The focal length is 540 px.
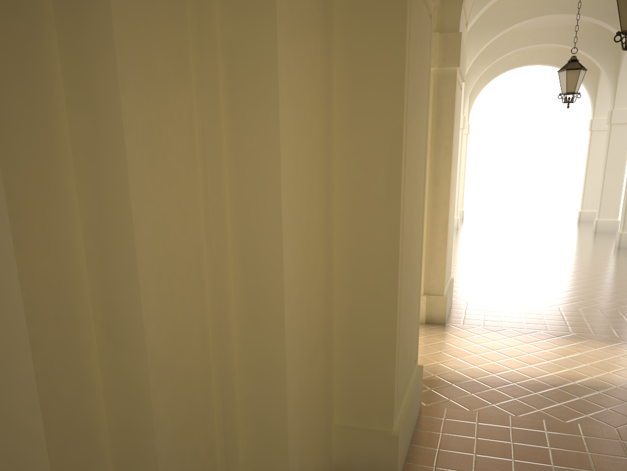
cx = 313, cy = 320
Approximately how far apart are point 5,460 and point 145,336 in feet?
2.51

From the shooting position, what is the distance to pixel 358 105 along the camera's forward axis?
3434 mm

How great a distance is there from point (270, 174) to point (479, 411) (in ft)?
11.6

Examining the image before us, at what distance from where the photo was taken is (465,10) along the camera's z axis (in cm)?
749

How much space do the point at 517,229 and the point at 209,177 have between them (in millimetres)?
19134

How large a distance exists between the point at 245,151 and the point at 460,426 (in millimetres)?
3345

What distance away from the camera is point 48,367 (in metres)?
2.10

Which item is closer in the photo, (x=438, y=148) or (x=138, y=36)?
(x=138, y=36)

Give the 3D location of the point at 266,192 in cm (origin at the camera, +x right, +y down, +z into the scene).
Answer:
(-24, -65, 273)

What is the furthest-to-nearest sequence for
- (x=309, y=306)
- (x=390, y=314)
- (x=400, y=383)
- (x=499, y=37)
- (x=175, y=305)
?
1. (x=499, y=37)
2. (x=400, y=383)
3. (x=390, y=314)
4. (x=309, y=306)
5. (x=175, y=305)

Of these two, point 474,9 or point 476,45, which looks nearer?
point 474,9

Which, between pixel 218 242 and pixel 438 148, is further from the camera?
pixel 438 148

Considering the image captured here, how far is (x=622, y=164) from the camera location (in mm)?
17940

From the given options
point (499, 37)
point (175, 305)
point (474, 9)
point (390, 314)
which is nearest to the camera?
point (175, 305)

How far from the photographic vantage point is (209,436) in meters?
2.89

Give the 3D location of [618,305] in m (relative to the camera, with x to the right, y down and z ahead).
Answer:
(5.15, -0.26, 9.07)

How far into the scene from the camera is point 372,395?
3950 mm

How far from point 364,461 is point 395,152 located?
2235mm

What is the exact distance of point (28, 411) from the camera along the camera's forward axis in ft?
6.91

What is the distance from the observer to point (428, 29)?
13.6 feet

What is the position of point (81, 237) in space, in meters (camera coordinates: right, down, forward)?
(-0.96, -0.35, 2.23)

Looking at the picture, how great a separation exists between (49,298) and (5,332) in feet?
0.65

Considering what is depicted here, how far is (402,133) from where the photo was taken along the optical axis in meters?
3.40
